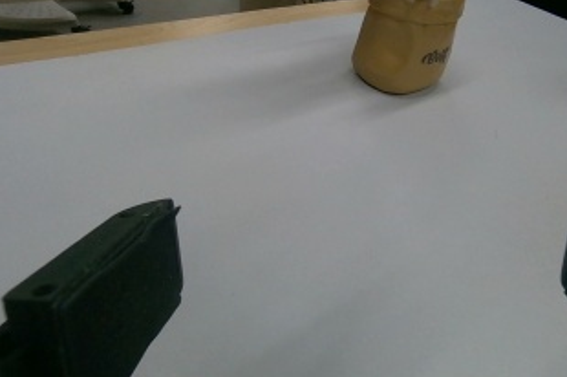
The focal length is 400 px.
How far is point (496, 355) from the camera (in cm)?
17.1
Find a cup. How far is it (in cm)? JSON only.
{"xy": [408, 32], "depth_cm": 29.9}
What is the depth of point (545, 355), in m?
0.173
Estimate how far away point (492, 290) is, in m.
0.196
